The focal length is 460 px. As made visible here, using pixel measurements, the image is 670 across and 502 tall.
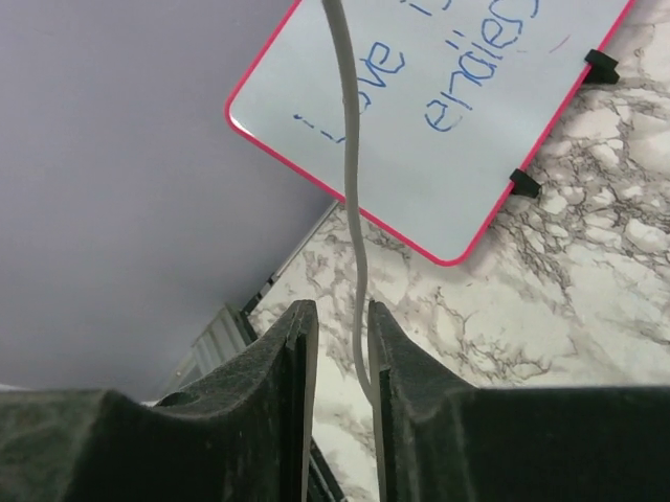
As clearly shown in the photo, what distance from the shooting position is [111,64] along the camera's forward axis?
21.24 inches

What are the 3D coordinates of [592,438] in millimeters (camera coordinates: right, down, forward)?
(18, 13, 30)

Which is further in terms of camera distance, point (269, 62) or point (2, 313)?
point (2, 313)

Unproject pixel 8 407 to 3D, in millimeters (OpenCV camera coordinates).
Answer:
(-24, 12, 35)

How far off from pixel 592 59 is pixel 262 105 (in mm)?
346

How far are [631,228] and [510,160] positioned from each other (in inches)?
5.25

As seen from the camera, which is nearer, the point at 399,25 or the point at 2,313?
the point at 399,25

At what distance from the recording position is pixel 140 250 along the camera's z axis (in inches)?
25.64

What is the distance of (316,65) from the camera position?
0.480 meters

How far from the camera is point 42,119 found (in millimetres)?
534

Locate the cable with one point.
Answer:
(352, 157)

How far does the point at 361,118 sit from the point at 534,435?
0.468 metres

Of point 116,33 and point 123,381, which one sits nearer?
point 116,33

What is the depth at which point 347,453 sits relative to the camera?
0.472 metres

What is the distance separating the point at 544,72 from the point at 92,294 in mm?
640

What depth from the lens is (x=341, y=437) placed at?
48.6cm

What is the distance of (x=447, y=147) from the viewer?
46.8 cm

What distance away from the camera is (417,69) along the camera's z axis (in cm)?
47.4
